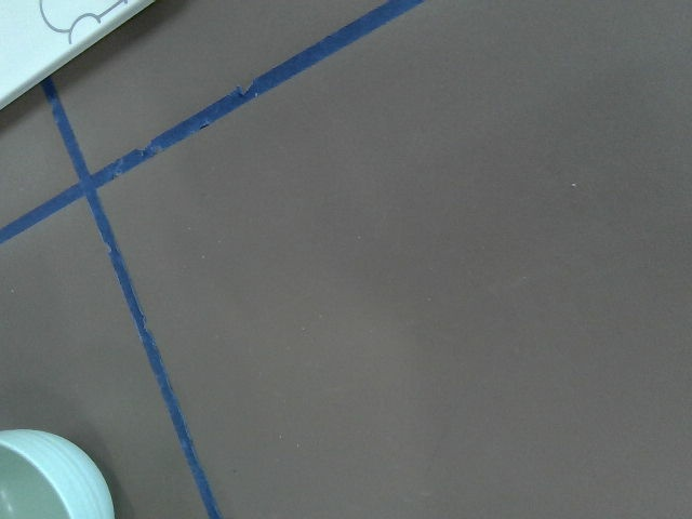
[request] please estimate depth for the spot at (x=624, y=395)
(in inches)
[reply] 10.0 in.
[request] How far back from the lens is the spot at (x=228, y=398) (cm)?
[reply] 32.4 cm.
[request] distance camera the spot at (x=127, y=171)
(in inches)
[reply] 13.0 in.
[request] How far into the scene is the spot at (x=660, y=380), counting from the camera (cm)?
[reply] 24.9 cm.
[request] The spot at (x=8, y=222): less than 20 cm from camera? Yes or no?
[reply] No.
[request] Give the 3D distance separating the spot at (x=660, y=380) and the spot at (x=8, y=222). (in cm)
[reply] 43.1 cm.
